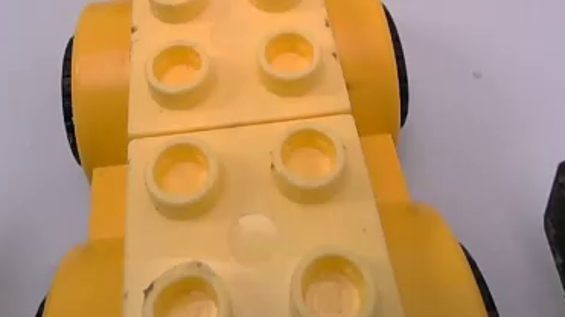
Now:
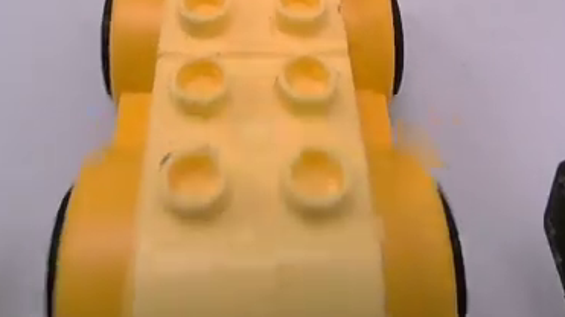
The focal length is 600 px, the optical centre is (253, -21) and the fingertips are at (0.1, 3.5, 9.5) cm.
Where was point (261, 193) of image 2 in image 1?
out of view
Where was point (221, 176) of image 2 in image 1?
[219, 303]
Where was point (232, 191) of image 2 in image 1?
out of view
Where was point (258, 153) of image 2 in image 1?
[260, 261]
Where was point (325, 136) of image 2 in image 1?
[338, 230]
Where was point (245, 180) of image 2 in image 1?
[249, 303]
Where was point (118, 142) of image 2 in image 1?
[93, 236]
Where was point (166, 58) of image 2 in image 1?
[139, 141]
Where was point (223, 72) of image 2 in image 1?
[207, 156]
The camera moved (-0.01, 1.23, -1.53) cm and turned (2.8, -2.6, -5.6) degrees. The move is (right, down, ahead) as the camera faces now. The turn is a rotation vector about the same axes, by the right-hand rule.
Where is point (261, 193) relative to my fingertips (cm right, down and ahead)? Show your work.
Match in image 1: out of view, so can't triangulate
Estimated depth ≈ 8.0 cm
Right of the camera = (x − centre x) × depth ÷ focal length = (261 − 253) × 8.0 ÷ 600 = 0.1 cm
Down from the camera = (y − centre y) × depth ÷ focal length = (193 − (-21)) × 8.0 ÷ 600 = 2.9 cm
From the fingertips = (right, down, depth) − fingertips = (0.1, 2.9, 8.0) − (0.1, 3.5, 9.5) = (0.0, -0.6, -1.5) cm
Would closing now pinch that exact spot? maybe
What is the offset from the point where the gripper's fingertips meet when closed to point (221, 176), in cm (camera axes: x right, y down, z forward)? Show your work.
Match in image 1: (219, 303)
Lens distortion: small
With the camera's turn undone = (219, 303) rotated by (-2.8, 2.6, 5.6) degrees = (212, 337)
Shift in y = 337 − 176 = 161 px
Pixels from centre = 337 − (-21) = 358 px
Depth = (focal length × move down − pixels from centre × move ahead) ÷ shift = (600 × 1.23 − 358 × (-1.53)) ÷ 161 = (738 − (-547.74)) ÷ 161 = 1285.74 ÷ 161 = 8.0 cm
Right of the camera = (x − centre x) × depth ÷ focal length = (221 − 253) × 8.0 ÷ 600 = -0.4 cm
Down from the camera = (y − centre y) × depth ÷ focal length = (176 − (-21)) × 8.0 ÷ 600 = 2.6 cm
From the fingertips = (right, down, depth) − fingertips = (-0.4, 2.6, 8.0) − (0.1, 3.5, 9.5) = (-0.5, -0.9, -1.5) cm
Would closing now pinch that exact spot? maybe
